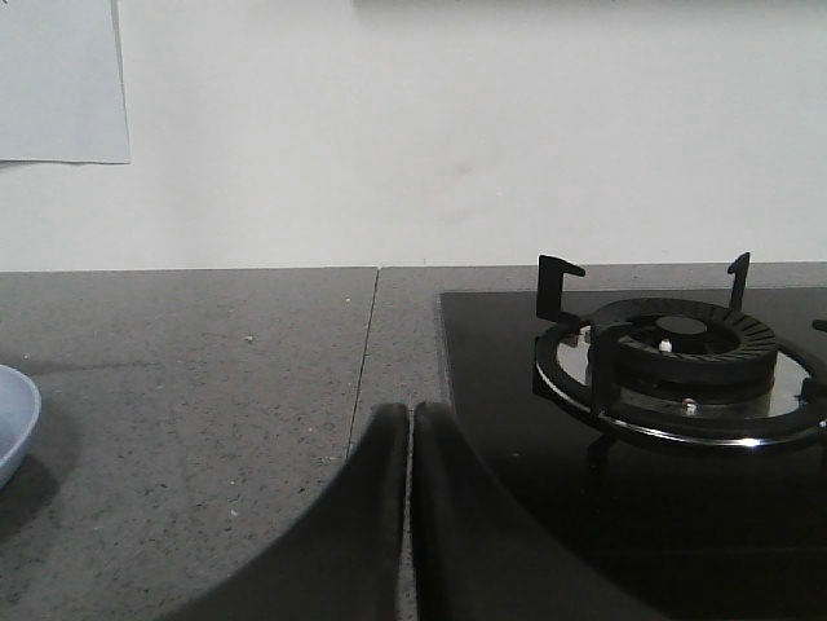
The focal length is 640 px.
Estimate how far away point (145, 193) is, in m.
0.653
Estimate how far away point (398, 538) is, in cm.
7.3
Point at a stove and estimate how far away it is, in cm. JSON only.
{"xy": [650, 421], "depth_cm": 34.2}
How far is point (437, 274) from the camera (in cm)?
66.4
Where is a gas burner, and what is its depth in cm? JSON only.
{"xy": [664, 371], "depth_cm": 36.3}
